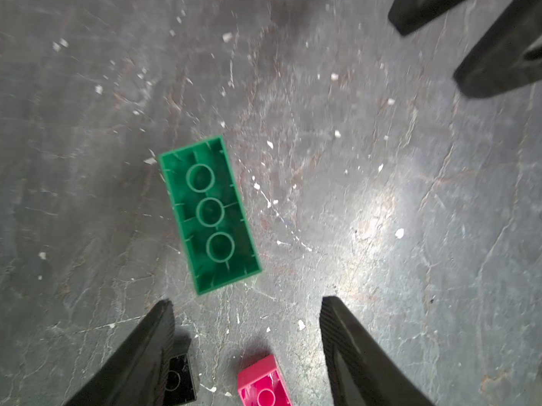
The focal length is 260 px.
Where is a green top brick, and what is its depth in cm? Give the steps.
Location: (196, 167)
Opposite edges: (178, 224), (242, 205)
Apparent span = √((242 − 178)² + (224 − 205)²) = 67 px
True span ≈ 3.0 cm
Depth = focal length × true span ÷ apparent span = 260 × 3.0 ÷ 67 = 11.6 cm
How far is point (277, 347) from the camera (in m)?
0.209
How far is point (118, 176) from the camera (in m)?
0.218
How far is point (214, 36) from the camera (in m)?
0.235
